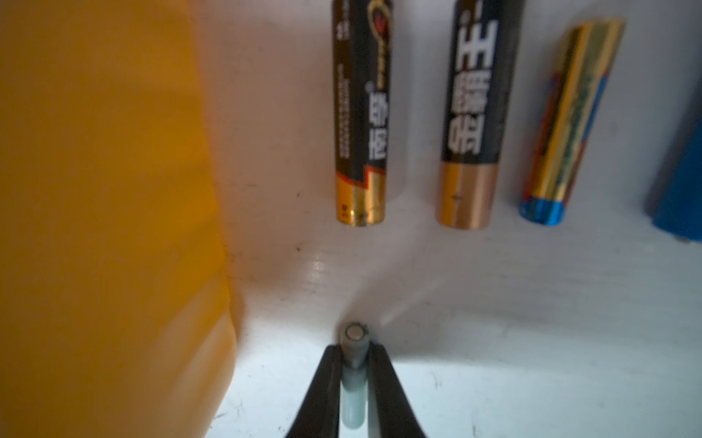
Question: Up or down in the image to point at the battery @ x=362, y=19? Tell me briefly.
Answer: Direction: up.

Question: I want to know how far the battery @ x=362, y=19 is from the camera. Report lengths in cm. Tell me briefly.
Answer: The battery @ x=362, y=19 sits about 5 centimetres away.

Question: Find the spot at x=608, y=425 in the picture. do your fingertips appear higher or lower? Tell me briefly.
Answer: In the picture, the fingertips appear higher than the spot at x=608, y=425.

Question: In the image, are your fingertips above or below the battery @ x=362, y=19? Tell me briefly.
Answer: In the image, the fingertips are below the battery @ x=362, y=19.

